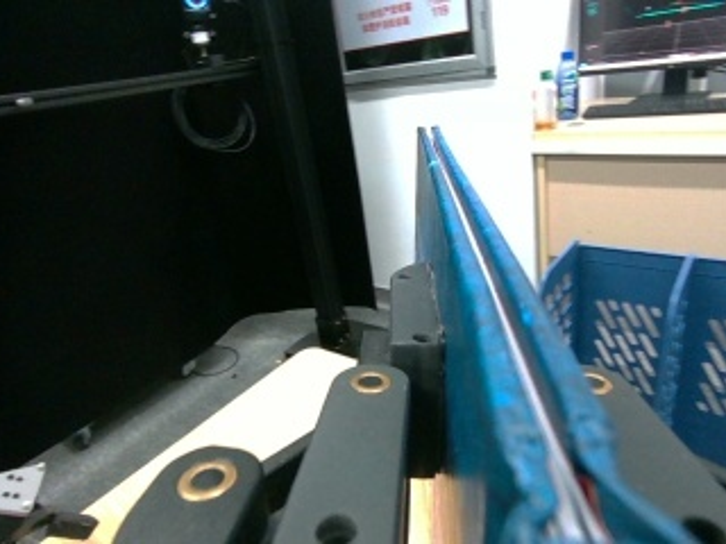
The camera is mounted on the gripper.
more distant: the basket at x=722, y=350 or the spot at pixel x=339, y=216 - the spot at pixel x=339, y=216
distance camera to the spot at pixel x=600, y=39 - 160 cm
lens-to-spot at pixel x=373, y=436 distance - 6 cm
